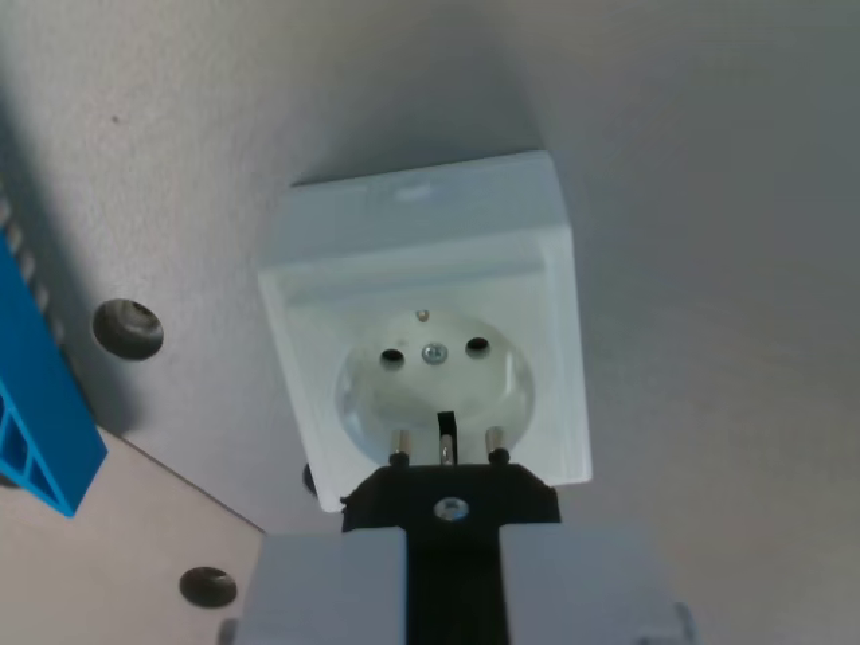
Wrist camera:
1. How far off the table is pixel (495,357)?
Pixel (495,357) is 3.3 centimetres above the table.
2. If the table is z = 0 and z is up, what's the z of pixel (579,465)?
Measured up from the table, pixel (579,465) is at 4.7 centimetres.
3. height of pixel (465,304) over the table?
Measured up from the table, pixel (465,304) is at 4.7 centimetres.
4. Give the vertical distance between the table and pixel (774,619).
Measured up from the table, pixel (774,619) is at 0.0 centimetres.
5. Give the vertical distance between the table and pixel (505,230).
Relative to the table, the height of pixel (505,230) is 4.0 centimetres.
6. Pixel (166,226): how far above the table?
Pixel (166,226) is 0.0 centimetres above the table.
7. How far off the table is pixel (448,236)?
Relative to the table, the height of pixel (448,236) is 3.9 centimetres.
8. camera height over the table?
The camera is 18.9 centimetres above the table.
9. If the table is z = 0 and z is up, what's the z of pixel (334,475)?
Relative to the table, the height of pixel (334,475) is 4.7 centimetres.
